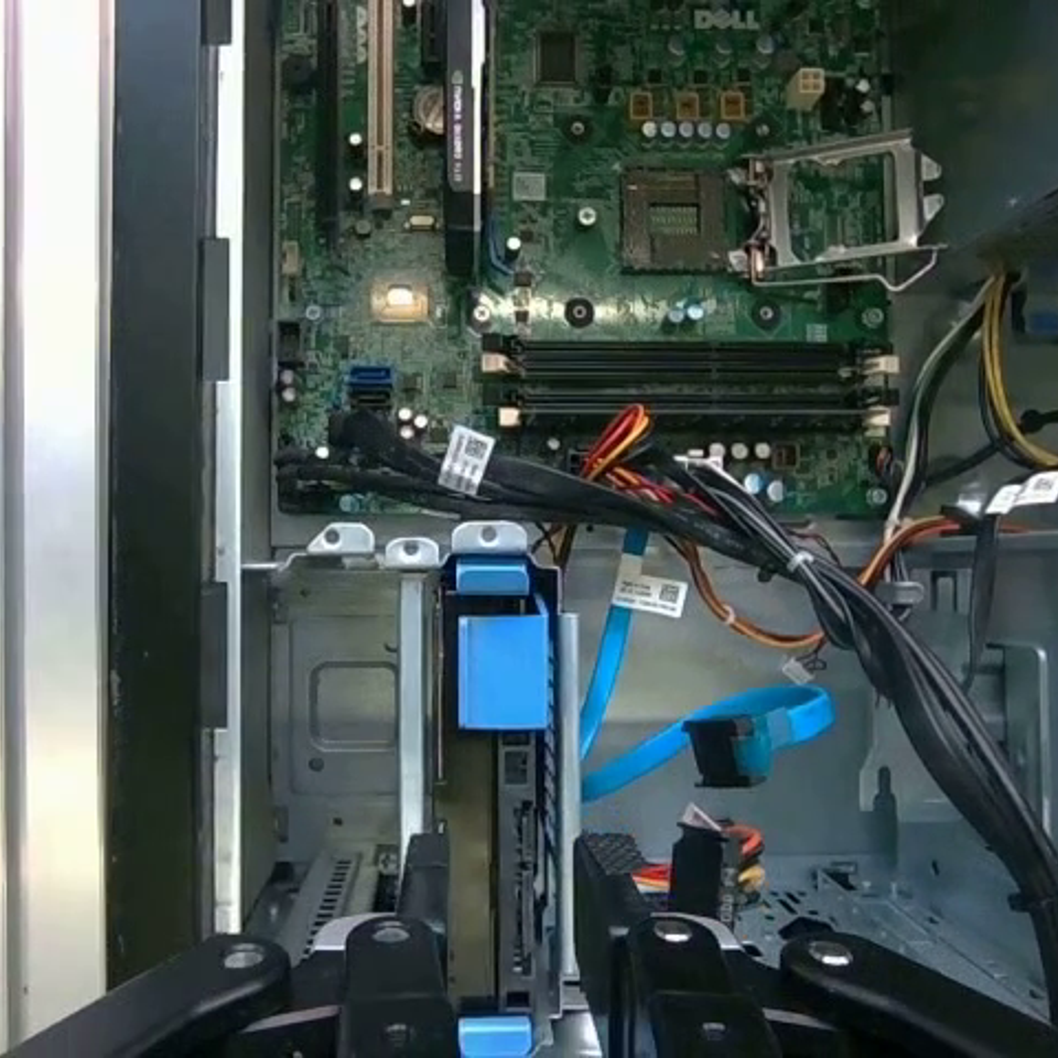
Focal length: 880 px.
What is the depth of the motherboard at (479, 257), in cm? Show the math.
Actual size ≈ 21.7 cm
Endpoints: (278, 257), (840, 257)
Size in pixels = 840 - 278 = 562 px
Depth = focal length * actual size / size in pixels = 880 * 21.7 / 562 = 34.0 cm
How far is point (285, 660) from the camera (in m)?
0.356
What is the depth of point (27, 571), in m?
0.360
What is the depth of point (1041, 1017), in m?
0.247
